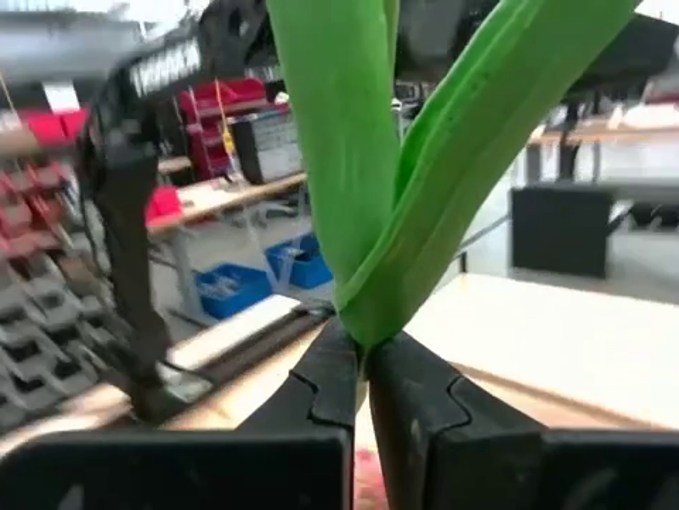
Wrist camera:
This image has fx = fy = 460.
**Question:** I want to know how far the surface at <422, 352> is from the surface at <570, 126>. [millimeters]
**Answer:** 2843 mm

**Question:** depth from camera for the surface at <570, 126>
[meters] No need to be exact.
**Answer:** 2.55 m

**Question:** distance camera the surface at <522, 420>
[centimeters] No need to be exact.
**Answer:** 6 cm

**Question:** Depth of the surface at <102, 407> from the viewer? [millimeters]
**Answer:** 677 mm

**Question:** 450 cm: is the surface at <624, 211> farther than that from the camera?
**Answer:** no

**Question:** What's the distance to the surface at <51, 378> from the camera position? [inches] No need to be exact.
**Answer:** 77 in

